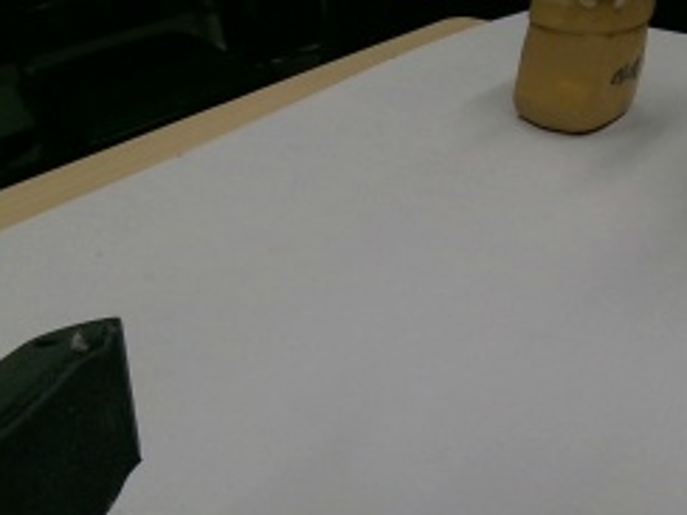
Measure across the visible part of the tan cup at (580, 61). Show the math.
Real size ~ 7.1 cm
Edges: (525, 51), (638, 72)
Apparent size = sqrt((638 - 525)**2 + (72 - 51)**2) = 115 px
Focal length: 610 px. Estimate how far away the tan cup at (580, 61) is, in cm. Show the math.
Distance from the camera = focal length * real size / apparent size = 610 * 7.1 / 115 = 37.7 cm
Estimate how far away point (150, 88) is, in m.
1.129
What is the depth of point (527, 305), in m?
0.271
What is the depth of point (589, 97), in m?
0.367
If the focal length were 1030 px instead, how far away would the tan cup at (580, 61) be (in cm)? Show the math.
Distance from the camera = focal length * real size / apparent size = 1030 * 7.1 / 115 = 63.6 cm
